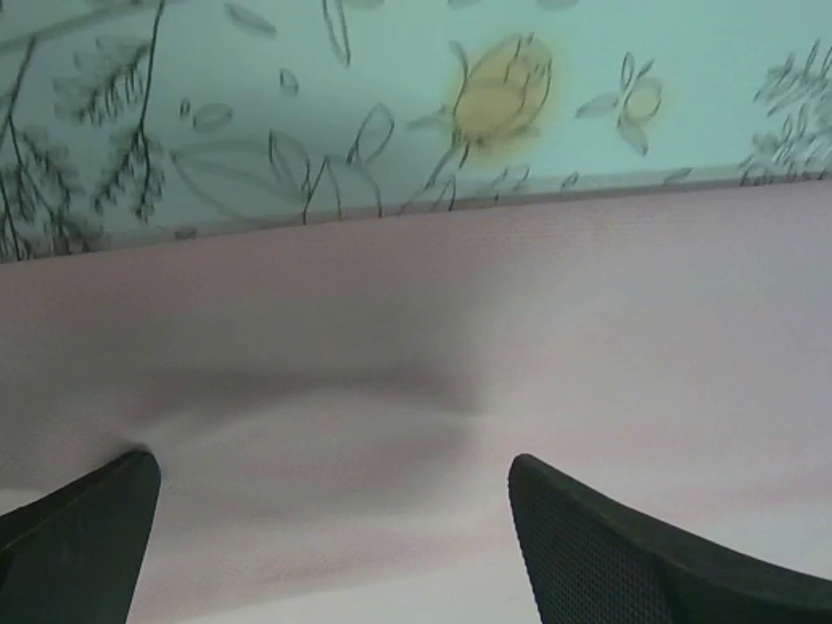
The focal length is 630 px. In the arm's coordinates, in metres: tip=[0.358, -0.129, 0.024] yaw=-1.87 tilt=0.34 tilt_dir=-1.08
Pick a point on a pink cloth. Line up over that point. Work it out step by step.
Pink cloth: at (337, 386)
Going straight down, the gripper lands at: (321, 448)
Gap right in the picture ≈ 0.004 m
Gap up in the picture ≈ 0.018 m
Picture right, in the arm's axes = (cos(yaw), sin(yaw)) = (cos(-1.87), sin(-1.87)) = (-0.295, -0.956)
Picture up, in the arm's axes = (-sin(yaw), cos(yaw)) = (0.956, -0.295)
Move = gap right × picture right + gap up × picture up = 0.004 × (-0.295, -0.956) + 0.018 × (0.956, -0.295) = (0.016, -0.009) m
New position = tip + move = (0.358, -0.129) + (0.016, -0.009) = (0.374, -0.138) m
Distance to move = √(0.016² + (-0.009)²) = 0.018 m
Lined up to begin with (within 0.02 m)? 0.018 < 0.02, so yes
